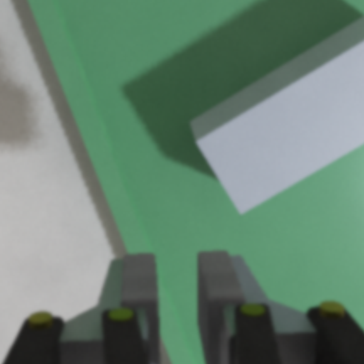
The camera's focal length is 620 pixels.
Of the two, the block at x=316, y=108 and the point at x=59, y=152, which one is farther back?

point at x=59, y=152

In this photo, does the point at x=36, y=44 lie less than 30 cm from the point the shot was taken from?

yes

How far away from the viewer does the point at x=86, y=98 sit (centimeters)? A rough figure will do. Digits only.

21

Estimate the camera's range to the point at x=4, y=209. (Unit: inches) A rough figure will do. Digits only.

9

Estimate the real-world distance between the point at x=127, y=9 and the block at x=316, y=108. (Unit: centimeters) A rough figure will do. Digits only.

7

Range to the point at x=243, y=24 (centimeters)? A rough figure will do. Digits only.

21

